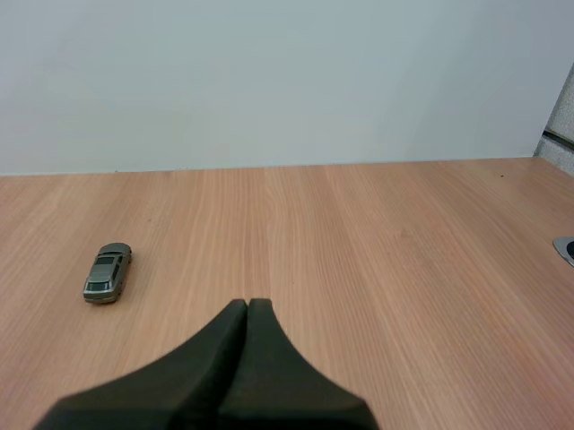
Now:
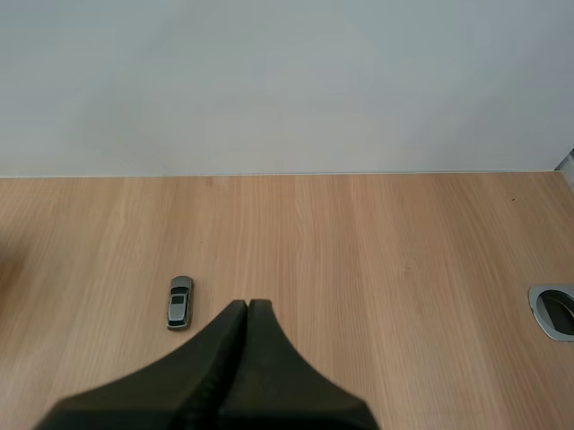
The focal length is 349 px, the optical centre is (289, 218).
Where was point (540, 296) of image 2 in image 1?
[568, 246]
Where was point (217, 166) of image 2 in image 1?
[177, 156]
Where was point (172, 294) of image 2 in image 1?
[98, 257]
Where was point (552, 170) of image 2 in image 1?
[531, 156]
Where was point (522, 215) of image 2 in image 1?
[516, 186]
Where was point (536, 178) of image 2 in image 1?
[518, 161]
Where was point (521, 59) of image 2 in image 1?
[474, 13]
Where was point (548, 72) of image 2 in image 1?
[501, 28]
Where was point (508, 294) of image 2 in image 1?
[530, 247]
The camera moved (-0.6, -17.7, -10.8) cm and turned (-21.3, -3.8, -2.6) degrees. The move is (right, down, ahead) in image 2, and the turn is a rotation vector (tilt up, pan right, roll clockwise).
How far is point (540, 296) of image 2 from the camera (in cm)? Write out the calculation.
In image 1: (568, 246)
Lens distortion: small
Corrected for the turn = (568, 246) rotated by (21.3, 3.8, 2.6) degrees = (620, 126)
Disparity in y = 126 − 296 = -170 px
Pixels from centre = 126 − 218 = -92 px
Depth = (focal length × move down − pixels from centre × move ahead) / disparity = (349 × (-17.7) − (-92) × (-10.8)) / (-170) = (-6177.3 − 993.6) / (-170) = -7170.9 / (-170) = 42.2 cm
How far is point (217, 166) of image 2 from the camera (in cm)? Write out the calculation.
In image 1: (177, 156)
Lens distortion: small
Corrected for the turn = (177, 156) rotated by (21.3, 3.8, 2.6) degrees = (194, 3)
Disparity in y = 3 − 166 = -163 px
Pixels from centre = 3 − 218 = -215 px
Depth = (focal length × move down − pixels from centre × move ahead) / disparity = (349 × (-17.7) − (-215) × (-10.8)) / (-163) = (-6177.3 − 2322) / (-163) = -8499.3 / (-163) = 52.1 cm
